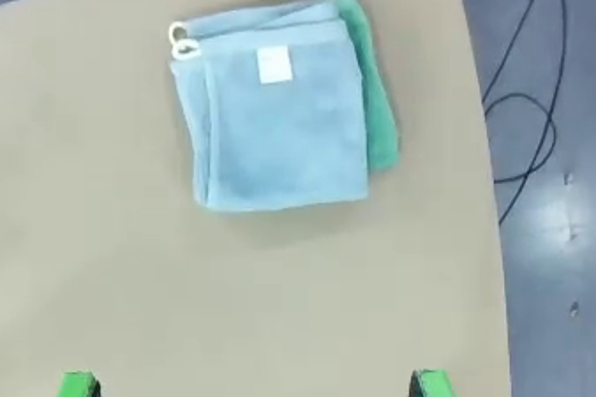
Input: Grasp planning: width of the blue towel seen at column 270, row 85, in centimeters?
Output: 17.5 centimeters
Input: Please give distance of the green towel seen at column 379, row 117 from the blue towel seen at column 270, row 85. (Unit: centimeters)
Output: 11.1 centimeters
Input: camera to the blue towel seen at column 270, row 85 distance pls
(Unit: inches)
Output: 24.2 inches
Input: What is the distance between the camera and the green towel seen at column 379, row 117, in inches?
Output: 23.5 inches
